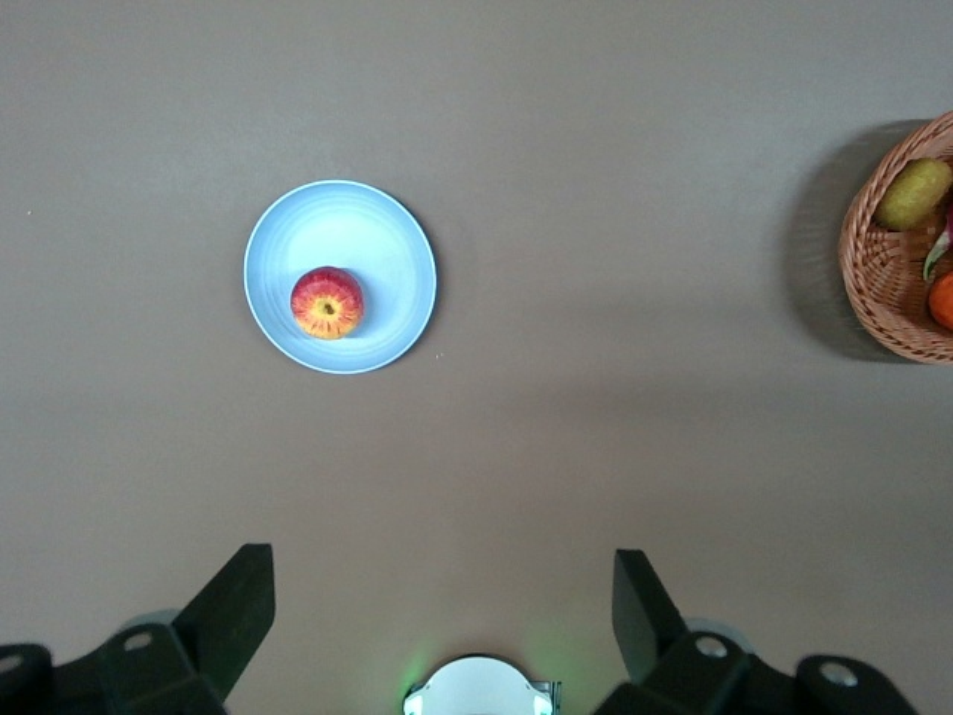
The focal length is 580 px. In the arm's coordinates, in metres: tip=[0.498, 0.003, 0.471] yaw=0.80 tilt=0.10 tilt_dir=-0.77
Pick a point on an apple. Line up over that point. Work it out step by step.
Apple: at (325, 294)
Going straight down, the gripper lands at: (471, 337)
Error right in the image: about -0.139 m
Error up in the image: about 0.054 m
Image right, in the arm's axes = (cos(yaw), sin(yaw)) = (cos(0.80), sin(0.80)) = (0.697, 0.717)
Image up, in the arm's axes = (-sin(yaw), cos(yaw)) = (-0.717, 0.697)
Move = error right * image right + error up * image up = -0.139 * (0.697, 0.717) + 0.054 * (-0.717, 0.697) = (-0.136, -0.062) m
Goal = tip + move = (0.498, 0.003) + (-0.136, -0.062) = (0.362, -0.059) m
Distance to move = sqrt((-0.136)^2 + (-0.062)^2) = 0.149 m
Lined up before the move (within 0.02 m)? 0.149 >= 0.02, so no
